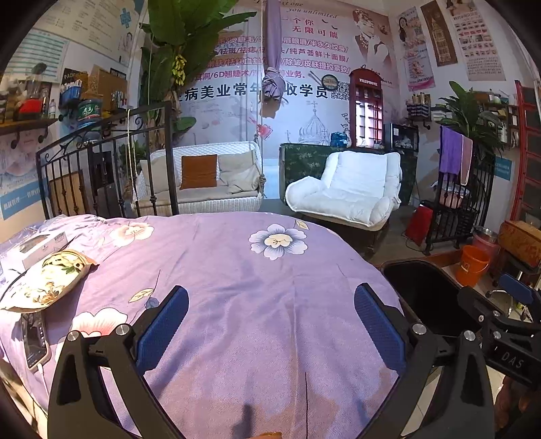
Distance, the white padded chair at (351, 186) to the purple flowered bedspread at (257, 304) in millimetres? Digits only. 1749
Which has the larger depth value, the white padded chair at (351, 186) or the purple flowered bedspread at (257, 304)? white padded chair
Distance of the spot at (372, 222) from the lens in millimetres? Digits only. 1151
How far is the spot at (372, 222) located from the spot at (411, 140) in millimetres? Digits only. 2220
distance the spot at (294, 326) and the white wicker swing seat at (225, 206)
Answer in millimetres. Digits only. 1331
